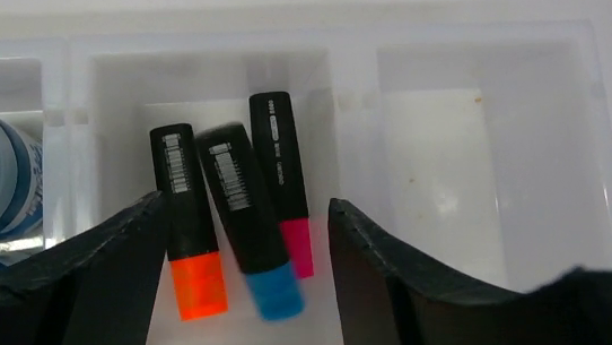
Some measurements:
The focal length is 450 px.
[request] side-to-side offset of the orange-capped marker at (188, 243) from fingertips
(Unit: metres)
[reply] Something like 0.033 metres left.
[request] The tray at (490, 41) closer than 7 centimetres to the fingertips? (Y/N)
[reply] N
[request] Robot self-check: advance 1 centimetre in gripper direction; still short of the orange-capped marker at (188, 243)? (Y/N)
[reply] Y
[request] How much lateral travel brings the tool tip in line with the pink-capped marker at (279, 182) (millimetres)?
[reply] Maybe 14 millimetres right.
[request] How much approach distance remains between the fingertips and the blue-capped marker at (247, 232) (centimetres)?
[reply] About 2.9 centimetres along the axis.
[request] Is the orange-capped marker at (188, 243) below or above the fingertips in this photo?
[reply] The orange-capped marker at (188, 243) appears below the fingertips in the photo.
